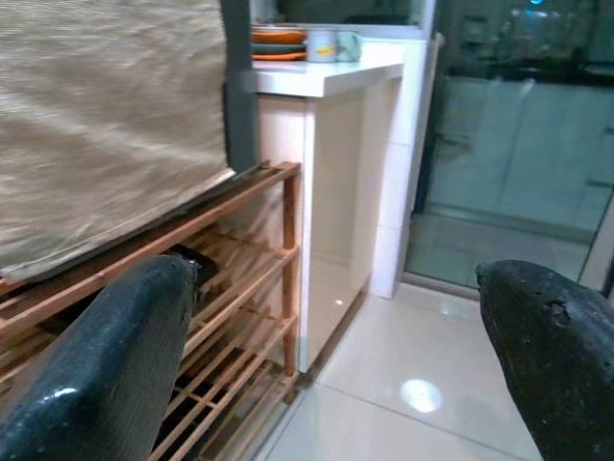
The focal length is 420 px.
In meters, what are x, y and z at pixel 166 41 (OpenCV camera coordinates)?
(-0.156, -0.210, 0.464)

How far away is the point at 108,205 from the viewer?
0.44 m

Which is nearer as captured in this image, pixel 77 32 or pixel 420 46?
pixel 77 32

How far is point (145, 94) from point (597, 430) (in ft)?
1.58

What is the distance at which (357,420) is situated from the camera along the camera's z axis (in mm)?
975

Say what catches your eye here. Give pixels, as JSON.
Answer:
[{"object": "white worktop", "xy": [329, 77]}]

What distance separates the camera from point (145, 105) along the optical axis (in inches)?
17.98

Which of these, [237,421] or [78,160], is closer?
[78,160]

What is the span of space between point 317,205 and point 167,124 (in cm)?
42.5

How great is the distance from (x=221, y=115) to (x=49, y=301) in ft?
1.04

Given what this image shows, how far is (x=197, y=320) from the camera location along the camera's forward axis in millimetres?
671

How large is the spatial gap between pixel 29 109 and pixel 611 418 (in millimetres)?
429

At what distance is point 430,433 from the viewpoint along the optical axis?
0.94m

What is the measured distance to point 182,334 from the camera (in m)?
0.09

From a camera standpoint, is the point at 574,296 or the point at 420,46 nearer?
the point at 574,296

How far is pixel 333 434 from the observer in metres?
0.94

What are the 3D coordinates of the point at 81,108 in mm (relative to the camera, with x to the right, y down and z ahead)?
(-213, -115, 394)

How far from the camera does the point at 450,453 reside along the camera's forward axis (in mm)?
895
